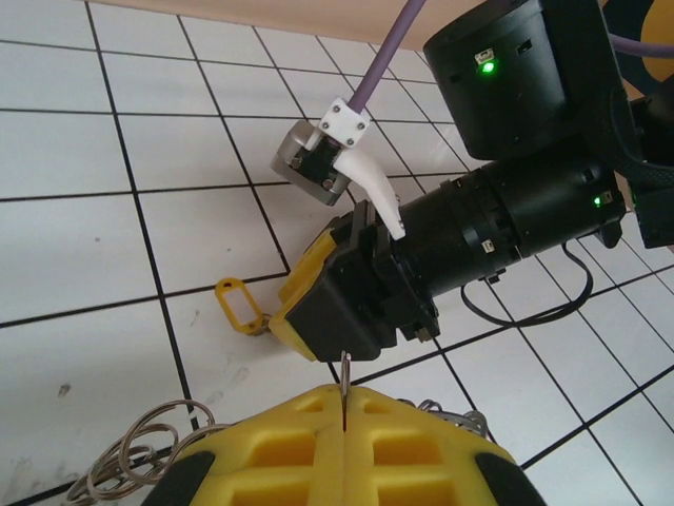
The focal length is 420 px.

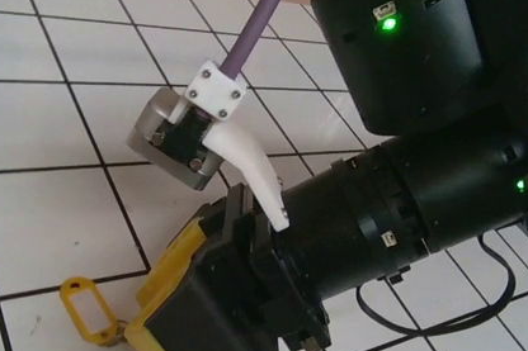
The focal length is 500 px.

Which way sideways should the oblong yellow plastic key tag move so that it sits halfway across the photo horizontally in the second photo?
right
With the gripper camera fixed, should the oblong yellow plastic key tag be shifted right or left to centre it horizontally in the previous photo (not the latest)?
right
